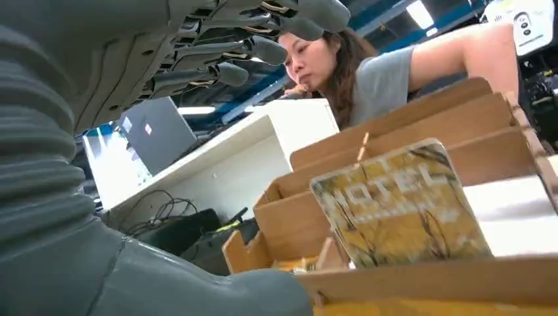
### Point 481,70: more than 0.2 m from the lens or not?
Yes.

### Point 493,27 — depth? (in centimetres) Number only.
49.8

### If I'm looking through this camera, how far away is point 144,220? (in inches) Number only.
39.4

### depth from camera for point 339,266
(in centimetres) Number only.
15.0

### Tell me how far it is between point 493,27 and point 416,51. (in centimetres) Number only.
13.0

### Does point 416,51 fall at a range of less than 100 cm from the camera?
Yes.

